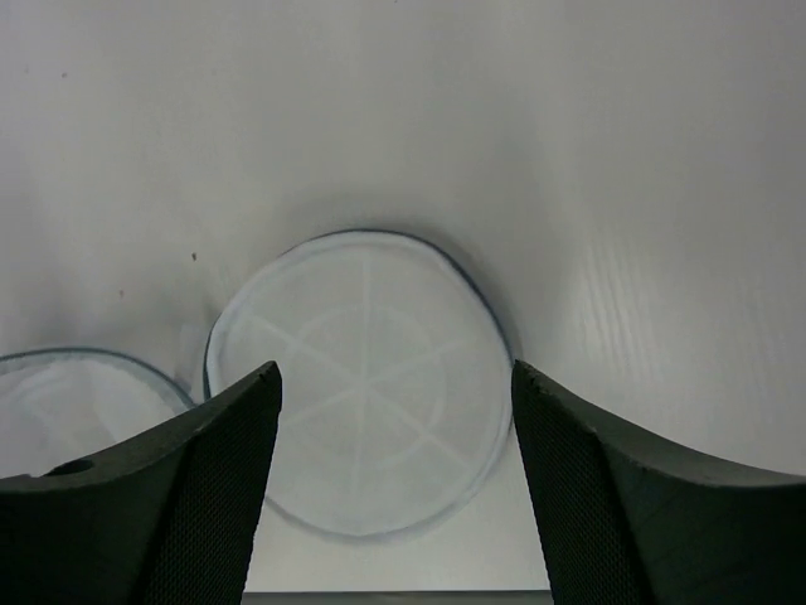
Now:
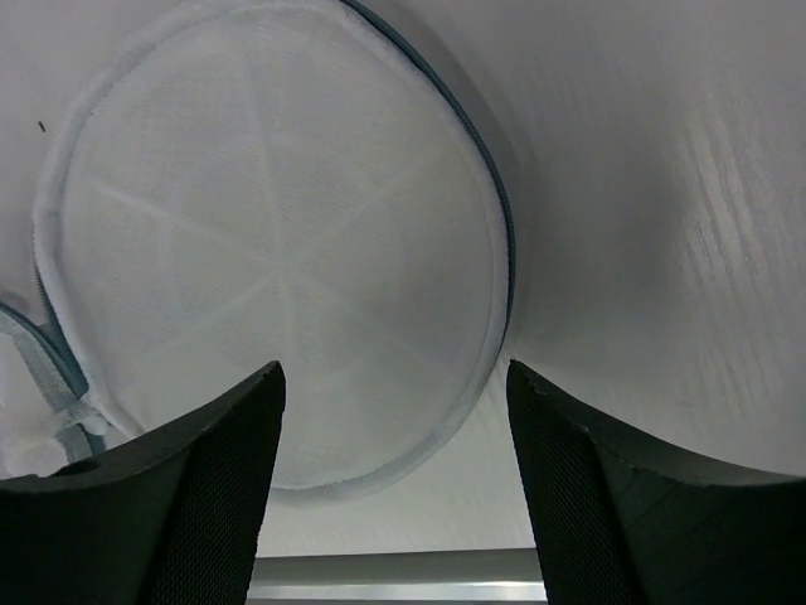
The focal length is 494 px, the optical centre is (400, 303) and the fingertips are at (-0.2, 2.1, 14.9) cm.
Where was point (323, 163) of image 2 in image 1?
[404, 327]
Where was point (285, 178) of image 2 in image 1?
[378, 331]
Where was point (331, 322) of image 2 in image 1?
[393, 423]
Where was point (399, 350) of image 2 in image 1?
[437, 447]
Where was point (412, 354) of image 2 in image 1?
[445, 450]
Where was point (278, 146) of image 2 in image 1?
[378, 313]
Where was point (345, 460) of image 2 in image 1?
[391, 517]
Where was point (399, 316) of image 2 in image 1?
[438, 426]
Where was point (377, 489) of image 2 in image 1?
[411, 538]
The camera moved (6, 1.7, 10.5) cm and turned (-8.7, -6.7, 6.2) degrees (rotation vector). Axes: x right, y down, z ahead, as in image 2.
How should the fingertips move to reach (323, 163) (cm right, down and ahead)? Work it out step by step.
In image 1: (404, 327)
Lens distortion: small
Without the rotation = (404, 327) rotated by (8.7, 6.7, -6.2) degrees = (461, 248)
Parallax in x = 461 - 323 = 138 px
Pixels from centre = 461 - 400 = 61 px
Depth = (focal length × move right - pixels from centre × move ahead) / parallax = (494 × 6 - 61 × 10.5) / 138 = (2964 - 640.5) / 138 = 2323.5 / 138 = 16.8 cm
Right of the camera = (x - centre x) × depth / focal length = (323 - 400) × 16.8 / 494 = -2.6 cm
Down from the camera = (y - centre y) × depth / focal length = (163 - 303) × 16.8 / 494 = -4.8 cm
Offset = (right, down, depth) - fingertips = (-2.6, -4.8, 16.8) - (-0.2, 2.1, 14.9) = (-2.4, -6.9, 1.9) cm
Between the fingers? no
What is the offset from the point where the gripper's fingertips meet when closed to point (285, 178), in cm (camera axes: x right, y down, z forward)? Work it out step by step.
In image 1: (378, 331)
Lens distortion: small
Without the rotation = (378, 331) rotated by (8.7, 6.7, -6.2) degrees = (435, 255)
Parallax in x = 435 - 285 = 150 px
Pixels from centre = 435 - 400 = 35 px
Depth = (focal length × move right - pixels from centre × move ahead) / parallax = (494 × 6 - 35 × 10.5) / 150 = (2964 - 367.5) / 150 = 2596.5 / 150 = 17.3 cm
Right of the camera = (x - centre x) × depth / focal length = (285 - 400) × 17.3 / 494 = -4.0 cm
Down from the camera = (y - centre y) × depth / focal length = (178 - 303) × 17.3 / 494 = -4.4 cm
Offset = (right, down, depth) - fingertips = (-4.0, -4.4, 17.3) - (-0.2, 2.1, 14.9) = (-3.8, -6.5, 2.4) cm
Between the fingers? no
